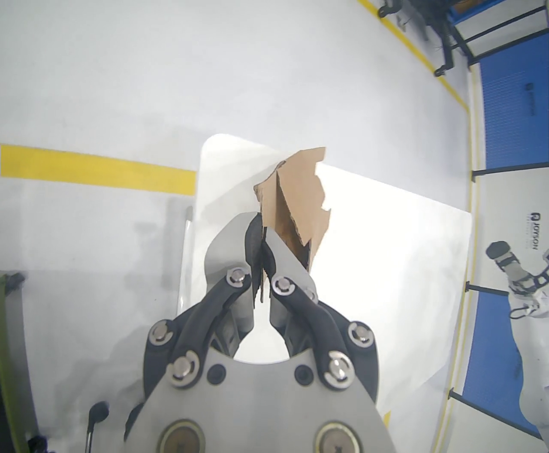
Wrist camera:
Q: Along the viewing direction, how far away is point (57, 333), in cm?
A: roughly 61.9 cm
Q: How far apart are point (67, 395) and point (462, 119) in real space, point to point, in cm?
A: roughly 396.7 cm
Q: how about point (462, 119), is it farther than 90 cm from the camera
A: yes
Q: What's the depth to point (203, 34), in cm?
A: roughly 81.2 cm
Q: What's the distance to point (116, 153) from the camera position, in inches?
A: roughly 27.3 in
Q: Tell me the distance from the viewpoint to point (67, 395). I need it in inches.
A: roughly 24.6 in
